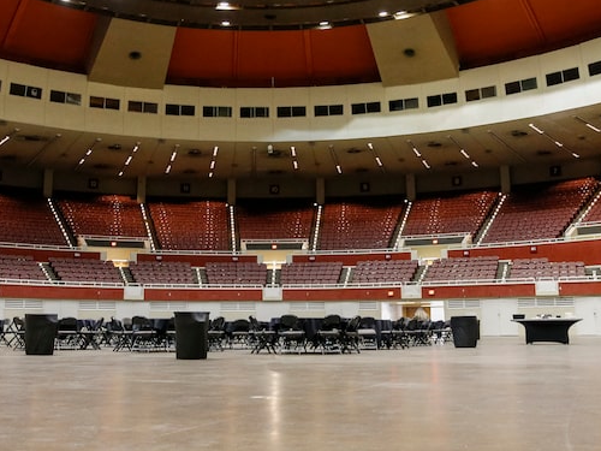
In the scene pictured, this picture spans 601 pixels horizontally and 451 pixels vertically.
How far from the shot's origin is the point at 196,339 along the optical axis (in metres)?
11.6

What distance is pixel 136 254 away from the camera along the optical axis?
1257 inches

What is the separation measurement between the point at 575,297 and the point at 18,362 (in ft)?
71.0

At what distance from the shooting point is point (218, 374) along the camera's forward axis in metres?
7.91

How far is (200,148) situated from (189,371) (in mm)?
22989

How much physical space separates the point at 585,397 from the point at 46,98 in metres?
26.1

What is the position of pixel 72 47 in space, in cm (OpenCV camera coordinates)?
(-996, -777, 2736)

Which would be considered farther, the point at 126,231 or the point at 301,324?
the point at 126,231

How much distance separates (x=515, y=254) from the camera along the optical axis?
29.7 metres

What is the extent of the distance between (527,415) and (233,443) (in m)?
1.99

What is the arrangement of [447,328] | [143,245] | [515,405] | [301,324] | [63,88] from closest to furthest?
[515,405] < [301,324] < [447,328] < [63,88] < [143,245]

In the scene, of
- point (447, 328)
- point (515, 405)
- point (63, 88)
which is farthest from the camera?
point (63, 88)

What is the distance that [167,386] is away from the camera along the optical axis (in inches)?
245

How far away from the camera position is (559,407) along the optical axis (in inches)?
176

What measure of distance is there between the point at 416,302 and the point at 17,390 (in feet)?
78.7

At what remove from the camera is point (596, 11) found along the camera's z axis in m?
25.3

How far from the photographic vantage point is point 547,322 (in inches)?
695

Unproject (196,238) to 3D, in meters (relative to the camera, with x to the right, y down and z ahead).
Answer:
(-5.56, 0.70, 33.70)

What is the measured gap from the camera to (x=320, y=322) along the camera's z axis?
15966 mm

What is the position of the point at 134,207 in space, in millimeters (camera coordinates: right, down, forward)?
(-9344, -1013, 35297)

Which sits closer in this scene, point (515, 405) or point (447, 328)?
point (515, 405)

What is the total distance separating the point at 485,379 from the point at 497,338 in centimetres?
1885

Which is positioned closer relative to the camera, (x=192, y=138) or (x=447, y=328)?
(x=447, y=328)
